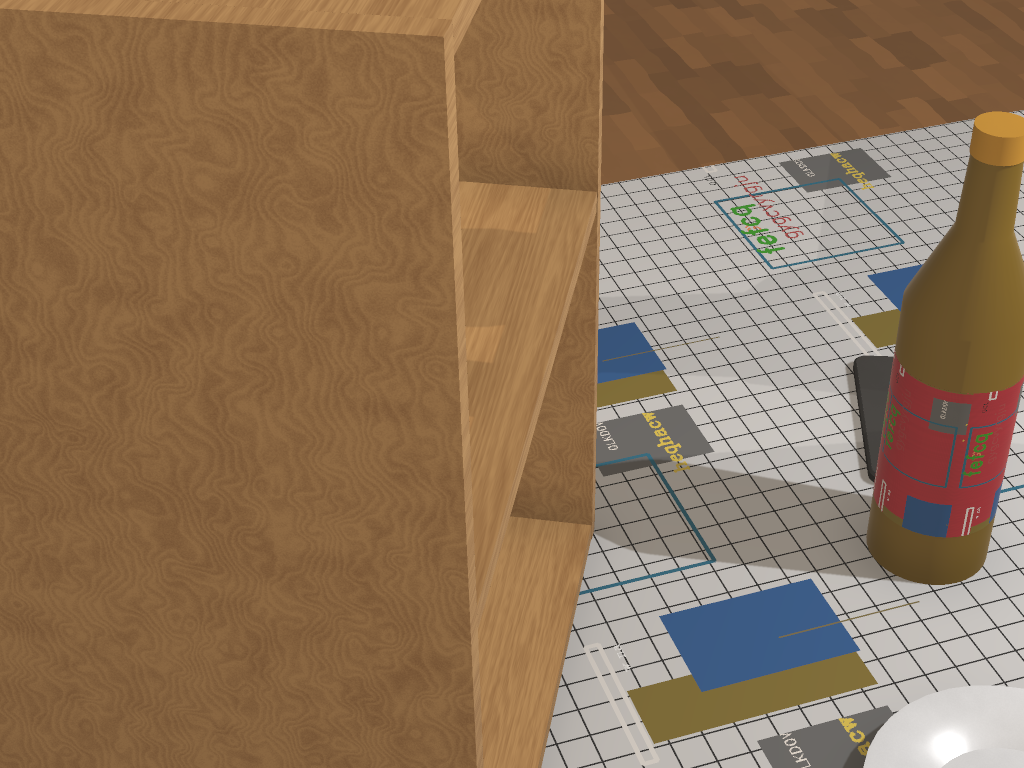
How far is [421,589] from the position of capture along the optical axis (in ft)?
2.000

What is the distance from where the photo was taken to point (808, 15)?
12.384 ft

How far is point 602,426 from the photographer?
114.1cm

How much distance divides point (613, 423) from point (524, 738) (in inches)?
12.10

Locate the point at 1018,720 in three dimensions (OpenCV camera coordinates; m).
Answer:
(0.284, 0.189, 0.901)

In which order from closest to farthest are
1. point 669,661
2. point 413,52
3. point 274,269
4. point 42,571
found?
point 413,52 → point 274,269 → point 42,571 → point 669,661

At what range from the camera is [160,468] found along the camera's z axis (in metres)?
0.597

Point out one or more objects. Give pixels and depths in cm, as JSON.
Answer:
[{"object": "bottle", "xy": [956, 378], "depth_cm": 91.2}]

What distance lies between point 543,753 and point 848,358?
0.445 m

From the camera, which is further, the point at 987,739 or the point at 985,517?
the point at 985,517

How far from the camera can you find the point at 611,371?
119.4 cm

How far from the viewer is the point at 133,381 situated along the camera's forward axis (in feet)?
1.884

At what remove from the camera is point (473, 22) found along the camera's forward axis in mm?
845

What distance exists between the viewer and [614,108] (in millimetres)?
3408

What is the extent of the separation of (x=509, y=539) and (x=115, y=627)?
40.6cm

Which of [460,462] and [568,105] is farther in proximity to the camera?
[568,105]

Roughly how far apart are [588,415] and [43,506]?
0.431 metres

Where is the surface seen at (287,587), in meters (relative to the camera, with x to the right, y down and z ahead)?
(-0.087, 0.079, 0.623)
